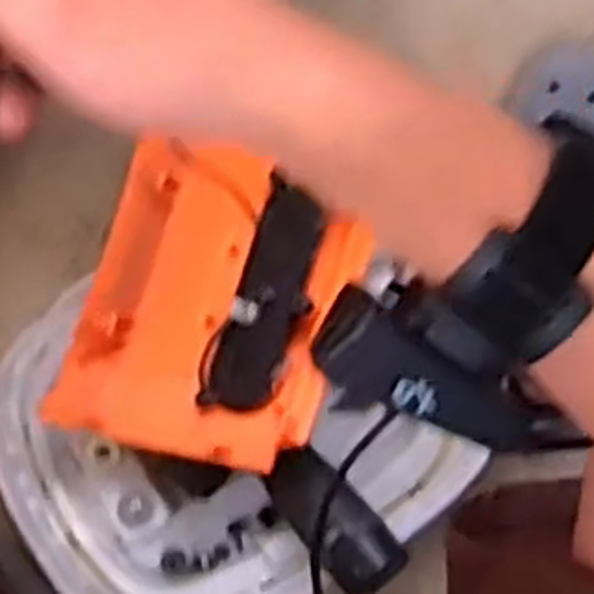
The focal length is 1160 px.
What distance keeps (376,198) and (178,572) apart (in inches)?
22.76

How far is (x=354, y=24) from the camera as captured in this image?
872 mm

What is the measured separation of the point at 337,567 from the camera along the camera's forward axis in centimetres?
75.7

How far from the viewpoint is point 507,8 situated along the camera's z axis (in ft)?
2.836

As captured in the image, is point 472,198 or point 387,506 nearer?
point 472,198

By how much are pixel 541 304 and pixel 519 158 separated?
4.0cm

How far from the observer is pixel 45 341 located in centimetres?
85.3

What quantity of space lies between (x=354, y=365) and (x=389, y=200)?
0.064m

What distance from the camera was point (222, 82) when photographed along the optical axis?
11.87 inches

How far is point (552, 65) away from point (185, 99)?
21.03 inches

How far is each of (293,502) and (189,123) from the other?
0.507m

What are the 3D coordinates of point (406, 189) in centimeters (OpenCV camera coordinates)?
(3.0, -2.9, 31.8)

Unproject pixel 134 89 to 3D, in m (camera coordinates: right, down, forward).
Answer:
(-0.043, -0.055, 0.309)

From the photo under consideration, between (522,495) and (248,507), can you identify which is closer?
(522,495)

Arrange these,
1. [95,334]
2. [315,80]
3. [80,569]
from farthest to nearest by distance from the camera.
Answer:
[80,569], [95,334], [315,80]

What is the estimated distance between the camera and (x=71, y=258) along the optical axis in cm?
88.7

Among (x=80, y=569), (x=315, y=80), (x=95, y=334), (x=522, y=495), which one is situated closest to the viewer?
(x=315, y=80)

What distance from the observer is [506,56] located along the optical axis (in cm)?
87.2

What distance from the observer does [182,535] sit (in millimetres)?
847

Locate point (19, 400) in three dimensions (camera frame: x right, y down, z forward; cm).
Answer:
(-20.4, 7.6, 85.0)

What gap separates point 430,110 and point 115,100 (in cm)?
8.4

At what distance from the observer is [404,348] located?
359 millimetres

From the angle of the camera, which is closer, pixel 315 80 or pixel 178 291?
pixel 315 80
